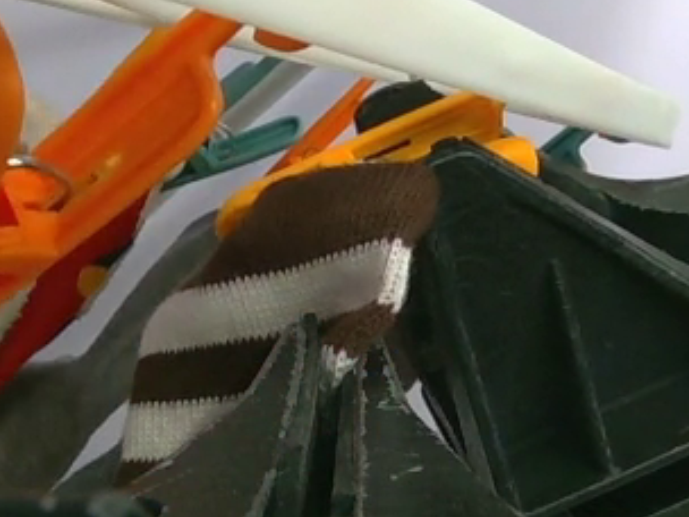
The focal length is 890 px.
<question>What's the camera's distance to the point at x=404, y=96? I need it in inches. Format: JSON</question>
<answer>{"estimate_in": 7.1}</answer>
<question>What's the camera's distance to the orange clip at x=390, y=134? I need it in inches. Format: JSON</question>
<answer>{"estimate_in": 6.8}</answer>
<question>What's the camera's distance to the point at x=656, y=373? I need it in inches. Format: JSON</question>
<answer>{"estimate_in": 7.3}</answer>
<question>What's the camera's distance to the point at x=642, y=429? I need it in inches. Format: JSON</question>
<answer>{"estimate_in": 7.3}</answer>
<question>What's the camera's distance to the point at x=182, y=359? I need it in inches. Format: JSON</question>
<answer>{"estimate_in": 6.1}</answer>
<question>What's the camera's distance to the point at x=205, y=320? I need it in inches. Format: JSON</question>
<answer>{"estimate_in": 6.0}</answer>
